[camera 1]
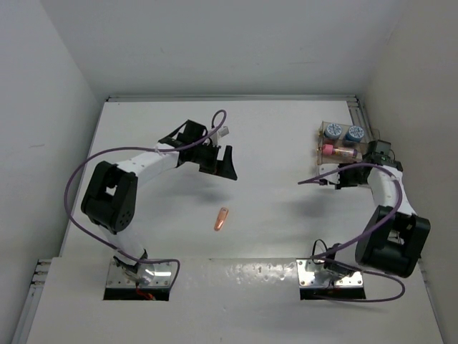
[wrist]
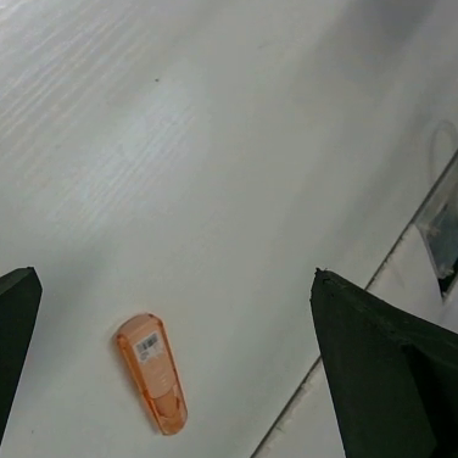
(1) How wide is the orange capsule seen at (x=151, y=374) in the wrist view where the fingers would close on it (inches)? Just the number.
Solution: 1.0
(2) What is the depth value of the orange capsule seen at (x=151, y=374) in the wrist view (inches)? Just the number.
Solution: 10.5
